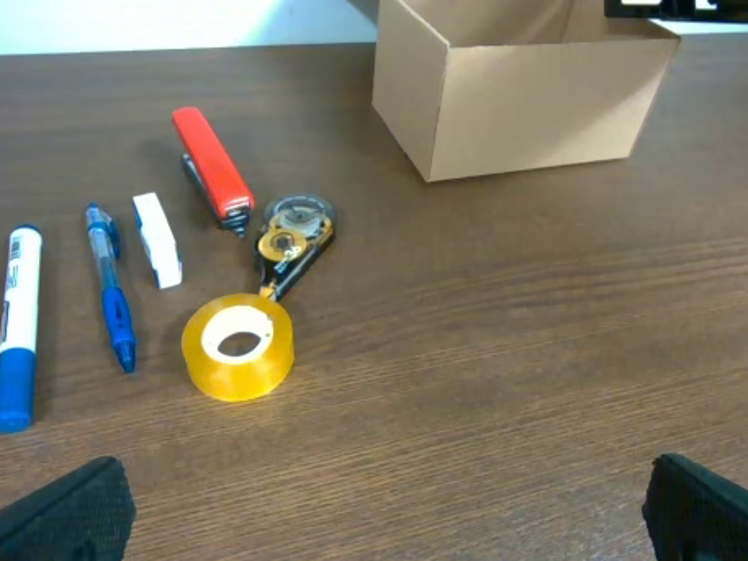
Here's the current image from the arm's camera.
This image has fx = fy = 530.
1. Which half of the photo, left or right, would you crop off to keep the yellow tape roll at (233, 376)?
right
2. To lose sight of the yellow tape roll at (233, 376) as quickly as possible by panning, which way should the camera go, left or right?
right
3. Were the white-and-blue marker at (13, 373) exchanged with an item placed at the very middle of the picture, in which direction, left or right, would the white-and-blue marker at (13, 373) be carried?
right
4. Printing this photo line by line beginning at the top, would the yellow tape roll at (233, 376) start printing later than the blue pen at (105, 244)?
yes
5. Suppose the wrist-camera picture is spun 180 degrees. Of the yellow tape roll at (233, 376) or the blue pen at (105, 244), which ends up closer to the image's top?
the yellow tape roll
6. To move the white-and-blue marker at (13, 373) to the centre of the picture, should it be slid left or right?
right
